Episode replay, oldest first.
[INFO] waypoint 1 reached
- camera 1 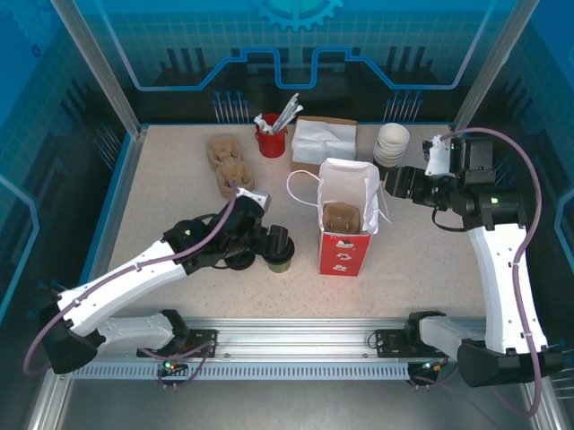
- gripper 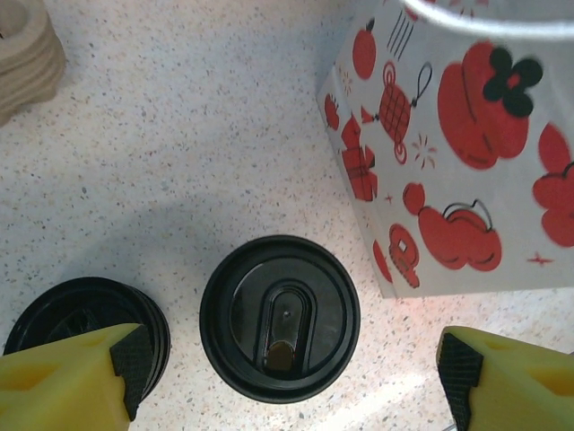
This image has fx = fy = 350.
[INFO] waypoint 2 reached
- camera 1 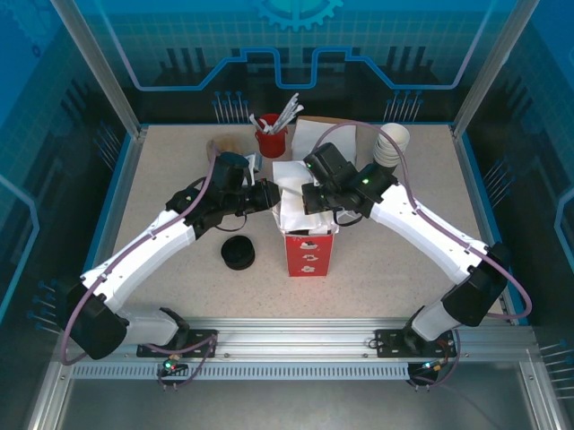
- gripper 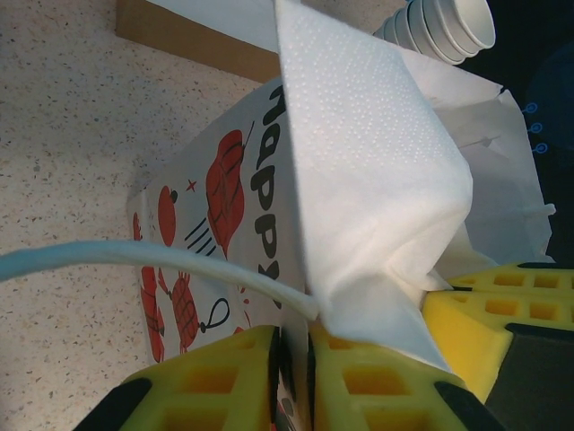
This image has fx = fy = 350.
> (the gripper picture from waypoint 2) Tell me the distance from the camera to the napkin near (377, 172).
About 0.086 m
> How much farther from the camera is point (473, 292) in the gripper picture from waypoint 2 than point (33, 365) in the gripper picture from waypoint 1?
0.063 m
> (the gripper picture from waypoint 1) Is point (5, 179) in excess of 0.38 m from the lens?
No
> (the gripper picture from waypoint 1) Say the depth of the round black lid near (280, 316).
About 0.180 m
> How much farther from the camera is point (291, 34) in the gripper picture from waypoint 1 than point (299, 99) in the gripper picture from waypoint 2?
0.296 m
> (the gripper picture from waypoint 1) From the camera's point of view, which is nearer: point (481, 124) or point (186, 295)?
Point (481, 124)
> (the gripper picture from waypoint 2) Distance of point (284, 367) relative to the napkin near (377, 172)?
About 0.055 m
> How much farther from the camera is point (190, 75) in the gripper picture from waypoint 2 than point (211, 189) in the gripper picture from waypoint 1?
0.048 m
